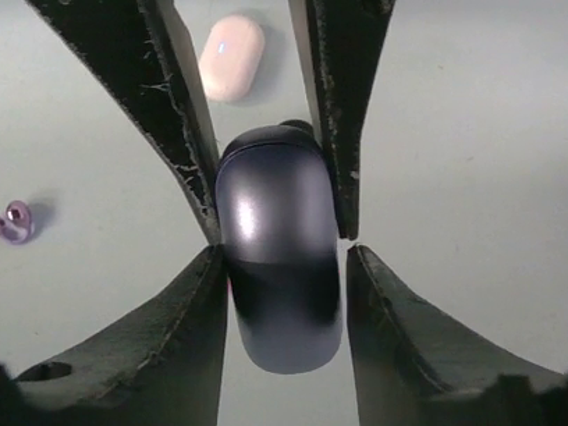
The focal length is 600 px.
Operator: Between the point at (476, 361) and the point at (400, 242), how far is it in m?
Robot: 0.352 meters
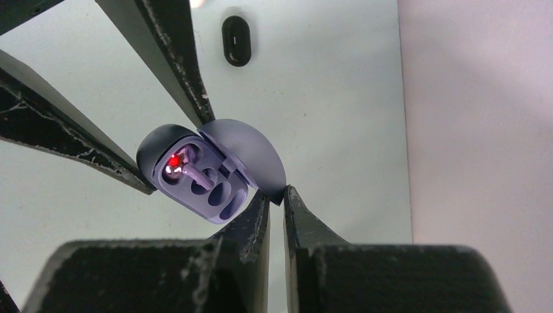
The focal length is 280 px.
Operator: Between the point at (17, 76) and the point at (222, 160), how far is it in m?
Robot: 0.073 meters
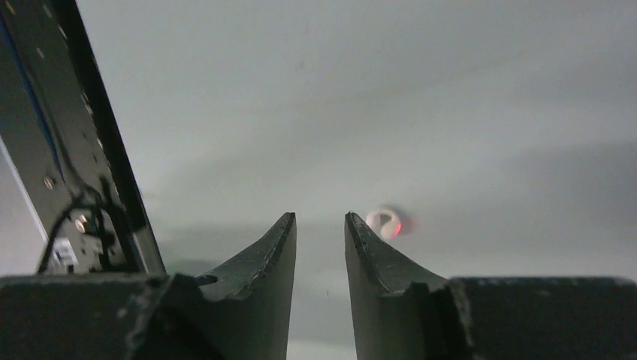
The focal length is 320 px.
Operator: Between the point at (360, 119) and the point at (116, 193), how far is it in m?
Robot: 0.256 meters
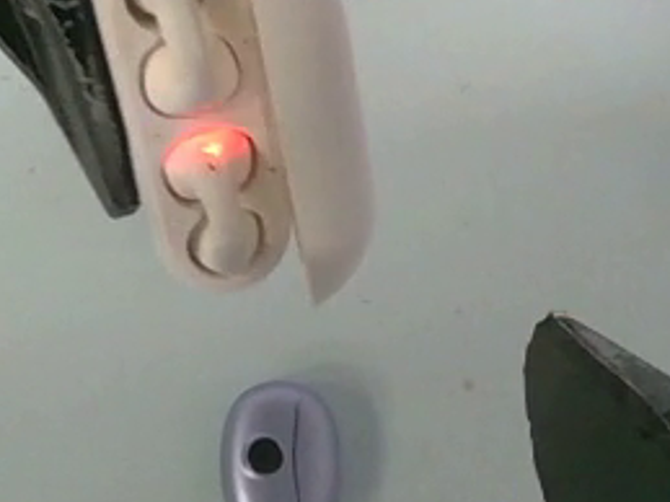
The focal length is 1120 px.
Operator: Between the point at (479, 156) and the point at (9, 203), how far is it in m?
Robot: 0.219 meters
